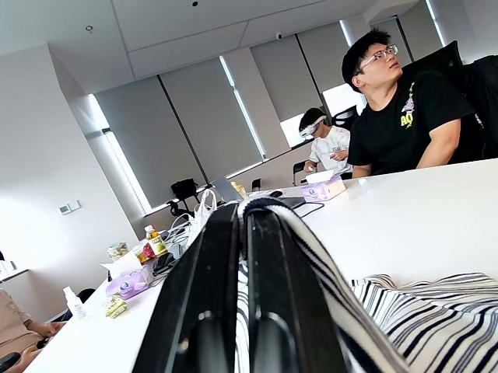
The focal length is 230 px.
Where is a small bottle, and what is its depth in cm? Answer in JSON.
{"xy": [74, 304], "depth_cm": 71.5}
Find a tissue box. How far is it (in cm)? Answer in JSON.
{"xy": [128, 284], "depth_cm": 74.8}
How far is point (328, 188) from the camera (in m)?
0.84
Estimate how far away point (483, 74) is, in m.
1.00
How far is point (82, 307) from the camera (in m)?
0.72
